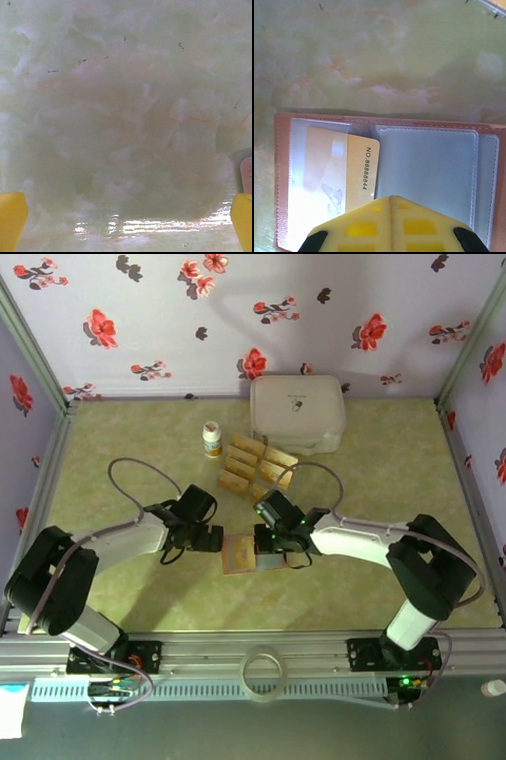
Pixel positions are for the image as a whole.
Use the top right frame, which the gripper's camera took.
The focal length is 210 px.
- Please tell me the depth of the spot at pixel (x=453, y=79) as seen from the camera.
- The spot at pixel (x=453, y=79) sits about 11.0 cm away.
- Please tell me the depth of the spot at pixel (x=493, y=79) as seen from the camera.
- The spot at pixel (x=493, y=79) sits about 10.2 cm away.
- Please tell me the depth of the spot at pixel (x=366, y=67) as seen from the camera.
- The spot at pixel (x=366, y=67) sits about 12.8 cm away.
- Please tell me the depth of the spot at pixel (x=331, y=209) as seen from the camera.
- The spot at pixel (x=331, y=209) sits about 14.1 cm away.
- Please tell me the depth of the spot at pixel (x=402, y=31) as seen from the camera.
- The spot at pixel (x=402, y=31) sits about 11.8 cm away.
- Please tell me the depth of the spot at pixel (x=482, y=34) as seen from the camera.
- The spot at pixel (x=482, y=34) sits about 10.3 cm away.
